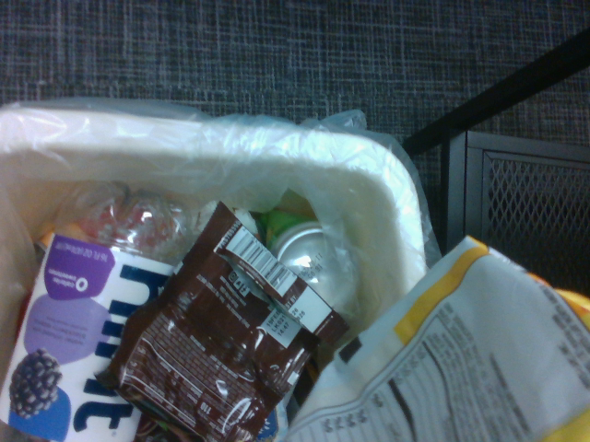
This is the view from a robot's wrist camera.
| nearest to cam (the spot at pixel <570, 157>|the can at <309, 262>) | the can at <309, 262> |
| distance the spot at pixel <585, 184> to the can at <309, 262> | 45.2 centimeters |
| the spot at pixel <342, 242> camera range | 31.3 centimeters |
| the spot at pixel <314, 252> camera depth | 31.0 centimeters |
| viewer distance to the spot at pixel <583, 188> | 62.4 centimeters |
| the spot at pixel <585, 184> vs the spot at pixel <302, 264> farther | the spot at pixel <585, 184> |
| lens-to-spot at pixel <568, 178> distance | 62.1 centimeters |
